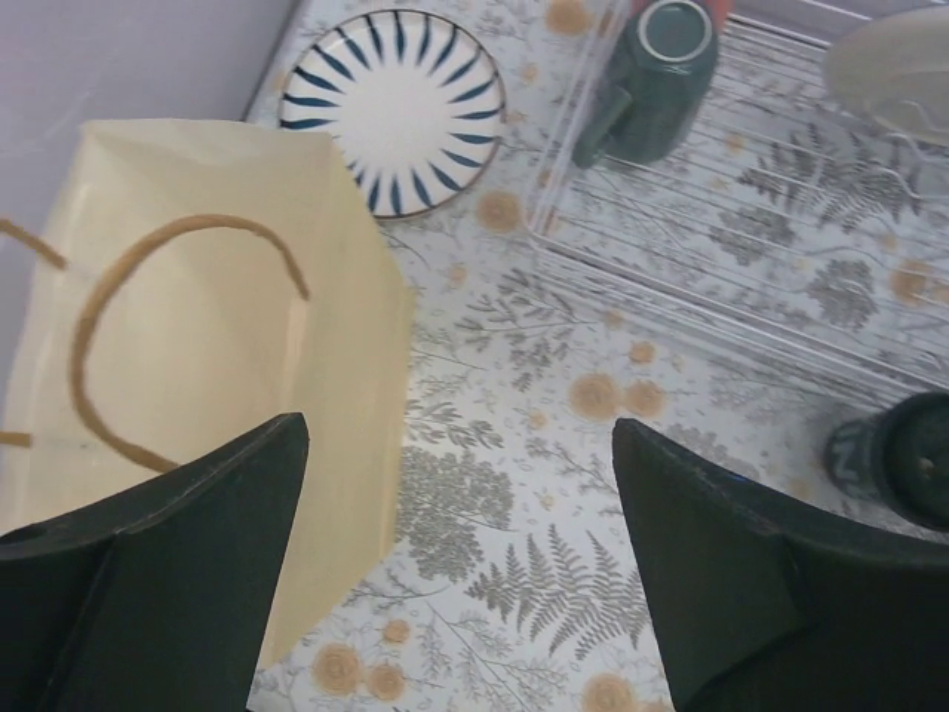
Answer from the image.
Question: If a grasp were aimed at the exact centre of this view, on which side of the black cup at column 887, row 459 would the gripper close, left or right?
Answer: left

Question: If you faced the camera, which of your ears, right or left, would be farther from the black cup at column 887, row 459?
Answer: right

